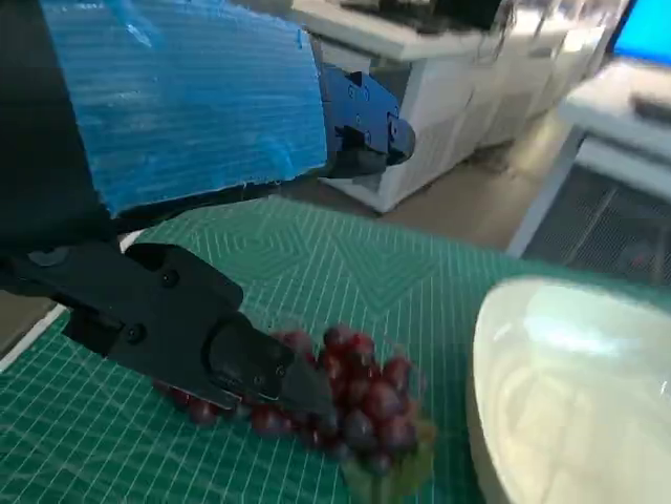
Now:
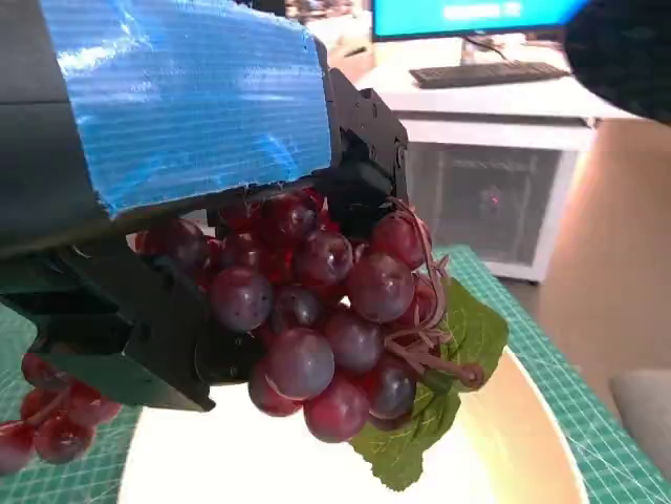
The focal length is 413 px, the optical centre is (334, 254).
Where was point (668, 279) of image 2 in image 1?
out of view
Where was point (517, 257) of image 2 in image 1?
hidden
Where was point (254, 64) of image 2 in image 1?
moved
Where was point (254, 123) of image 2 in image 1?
moved
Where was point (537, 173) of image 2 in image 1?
out of view
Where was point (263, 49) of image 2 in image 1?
moved
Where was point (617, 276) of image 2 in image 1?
out of view
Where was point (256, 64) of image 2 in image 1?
moved
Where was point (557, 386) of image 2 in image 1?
out of view
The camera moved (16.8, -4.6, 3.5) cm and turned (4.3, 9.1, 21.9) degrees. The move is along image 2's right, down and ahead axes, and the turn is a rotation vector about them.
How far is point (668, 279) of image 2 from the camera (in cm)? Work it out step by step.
Same point in image 1: out of view, so can't triangulate
Depth by eye: about 129.0 cm
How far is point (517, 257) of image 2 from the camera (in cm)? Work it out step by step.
Same point in image 1: hidden, so can't triangulate
Depth by eye: about 133.2 cm
